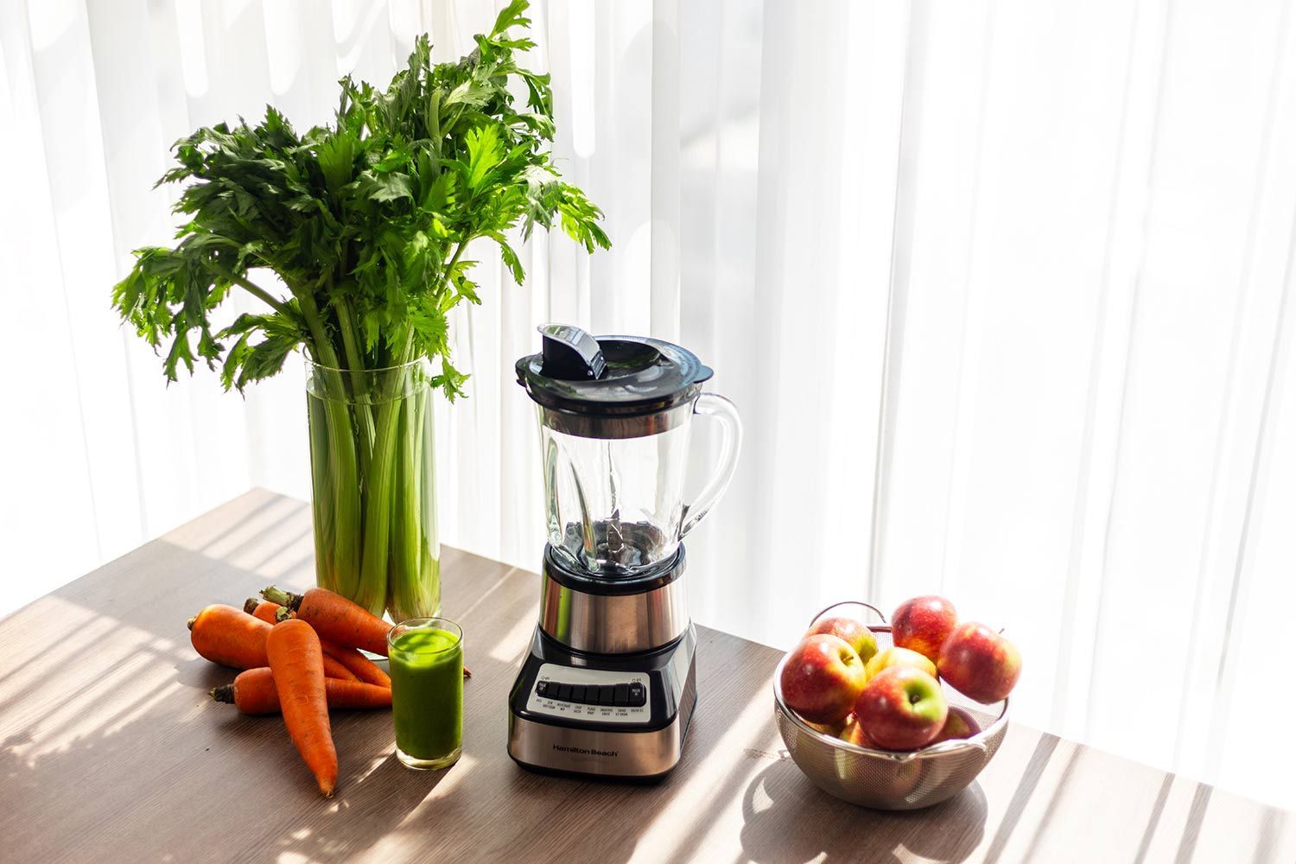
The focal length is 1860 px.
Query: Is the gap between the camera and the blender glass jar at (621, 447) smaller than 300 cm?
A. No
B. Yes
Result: B. Yes
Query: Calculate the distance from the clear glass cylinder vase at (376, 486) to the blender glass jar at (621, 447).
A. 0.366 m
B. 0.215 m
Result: B. 0.215 m
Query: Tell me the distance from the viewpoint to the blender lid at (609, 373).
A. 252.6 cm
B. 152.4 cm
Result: B. 152.4 cm
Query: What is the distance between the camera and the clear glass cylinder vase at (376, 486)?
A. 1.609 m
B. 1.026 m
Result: A. 1.609 m
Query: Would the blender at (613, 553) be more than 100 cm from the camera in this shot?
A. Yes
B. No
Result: A. Yes
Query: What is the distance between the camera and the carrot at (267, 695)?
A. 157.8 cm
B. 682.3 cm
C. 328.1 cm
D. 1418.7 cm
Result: A. 157.8 cm
